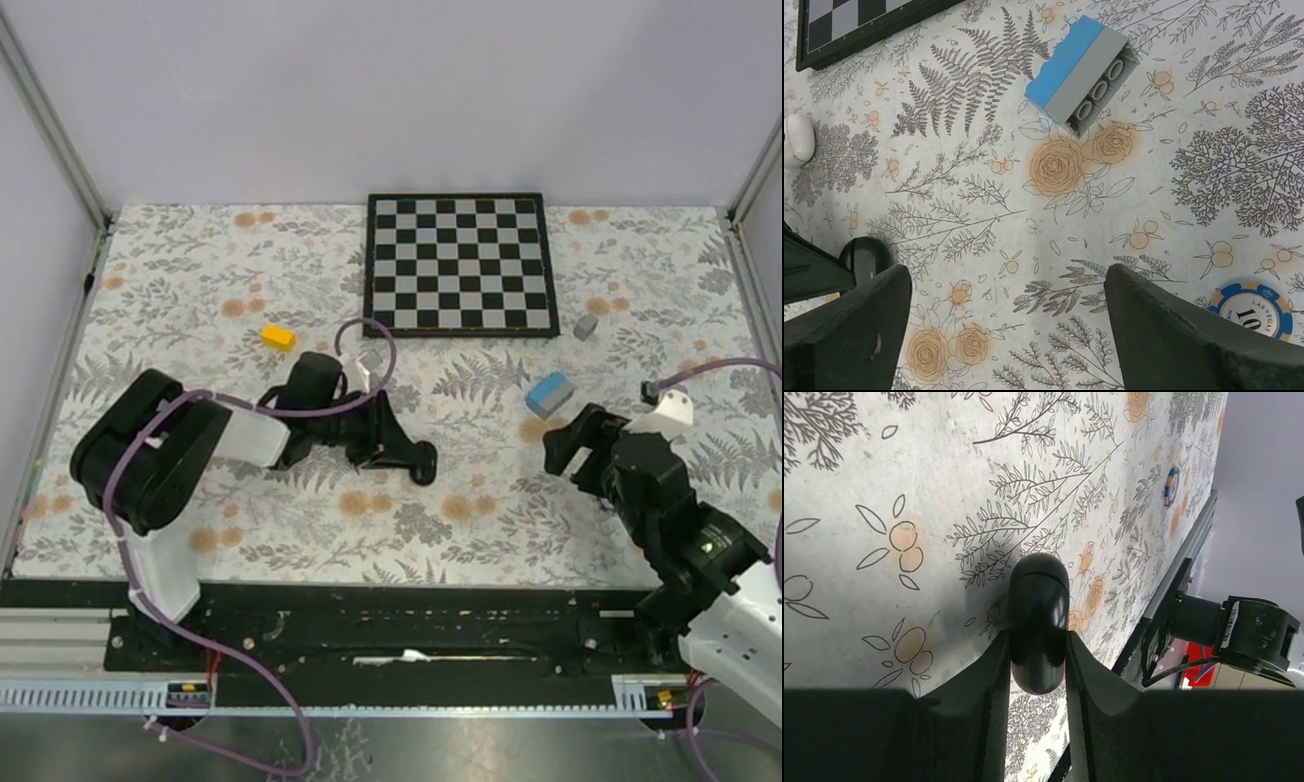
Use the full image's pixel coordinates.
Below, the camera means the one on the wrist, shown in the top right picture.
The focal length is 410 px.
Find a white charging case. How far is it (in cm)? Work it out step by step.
Location: (792, 140)
Endpoints: (787, 116), (802, 164)
Span in the image = √((802 − 787)² + (164 − 116)²) = 50 px
True span ≈ 5.1 cm
Depth = focal length × true span ÷ span in the image = 410 × 5.1 ÷ 50 = 41.8 cm
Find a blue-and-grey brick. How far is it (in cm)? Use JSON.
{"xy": [1081, 68], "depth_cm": 25.7}
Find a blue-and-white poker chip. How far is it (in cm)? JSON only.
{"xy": [1250, 309], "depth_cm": 22.2}
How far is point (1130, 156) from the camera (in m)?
0.266
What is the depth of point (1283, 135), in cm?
22.8
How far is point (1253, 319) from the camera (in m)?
0.221
